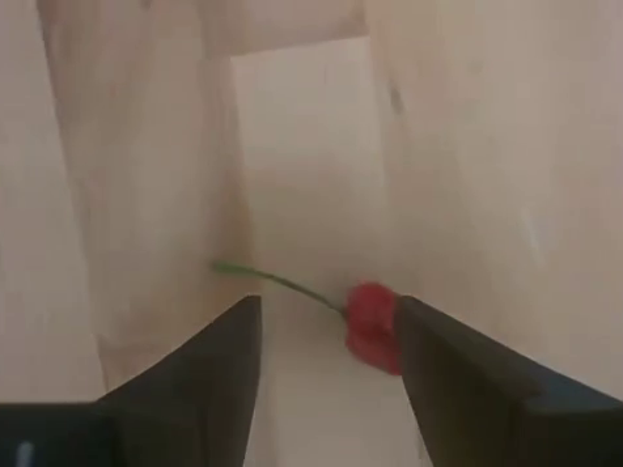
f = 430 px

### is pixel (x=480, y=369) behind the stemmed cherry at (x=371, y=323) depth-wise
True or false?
False

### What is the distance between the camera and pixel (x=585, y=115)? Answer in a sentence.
Pixel (x=585, y=115) sits about 126 mm away.

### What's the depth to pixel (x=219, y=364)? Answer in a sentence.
It's 68 mm away.

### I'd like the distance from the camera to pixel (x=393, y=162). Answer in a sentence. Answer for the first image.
Pixel (x=393, y=162) sits about 124 mm away.

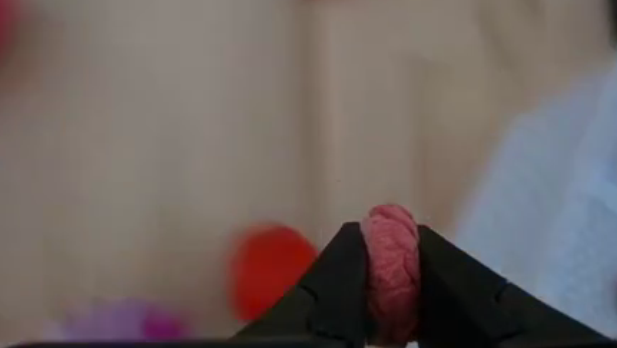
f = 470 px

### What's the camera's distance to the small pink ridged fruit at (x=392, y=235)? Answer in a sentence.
It's about 92 mm away.

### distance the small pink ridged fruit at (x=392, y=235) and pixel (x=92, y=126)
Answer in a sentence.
The distance is about 151 mm.

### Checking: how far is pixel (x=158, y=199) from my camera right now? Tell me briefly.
About 198 mm.

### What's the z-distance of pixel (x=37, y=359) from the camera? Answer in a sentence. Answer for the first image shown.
It's about 123 mm away.

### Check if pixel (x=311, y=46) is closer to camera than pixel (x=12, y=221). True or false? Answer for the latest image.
False

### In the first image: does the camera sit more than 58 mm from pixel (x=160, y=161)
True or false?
True

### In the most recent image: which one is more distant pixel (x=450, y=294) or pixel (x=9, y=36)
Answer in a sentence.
I'd go with pixel (x=9, y=36).

